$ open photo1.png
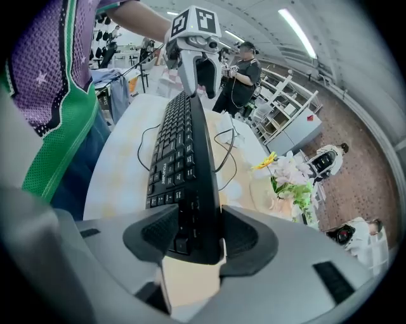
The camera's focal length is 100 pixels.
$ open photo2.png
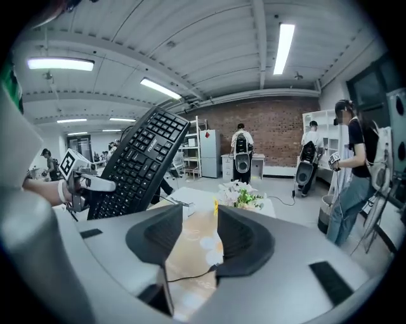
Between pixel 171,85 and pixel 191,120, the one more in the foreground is pixel 171,85.
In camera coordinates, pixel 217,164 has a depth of 305.9 cm.
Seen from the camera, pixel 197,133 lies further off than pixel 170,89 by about 94.8 cm.
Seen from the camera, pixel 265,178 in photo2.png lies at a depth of 270.1 cm.
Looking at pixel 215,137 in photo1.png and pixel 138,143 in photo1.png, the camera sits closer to pixel 138,143 in photo1.png.
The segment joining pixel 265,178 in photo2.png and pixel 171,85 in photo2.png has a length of 401.6 cm.
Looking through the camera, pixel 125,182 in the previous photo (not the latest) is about 17.2 cm away.
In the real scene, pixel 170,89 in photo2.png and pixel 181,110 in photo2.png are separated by 181.2 cm, point to point.
